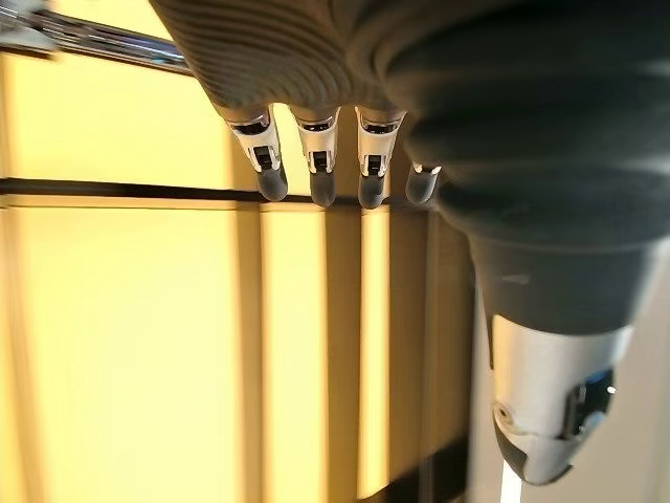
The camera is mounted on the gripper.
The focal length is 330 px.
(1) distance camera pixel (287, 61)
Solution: 2.8 in
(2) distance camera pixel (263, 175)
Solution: 6.3 in
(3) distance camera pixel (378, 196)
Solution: 8.2 in
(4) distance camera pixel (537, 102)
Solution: 1.8 in
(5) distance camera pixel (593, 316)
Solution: 2.4 in
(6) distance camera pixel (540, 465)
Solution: 3.5 in
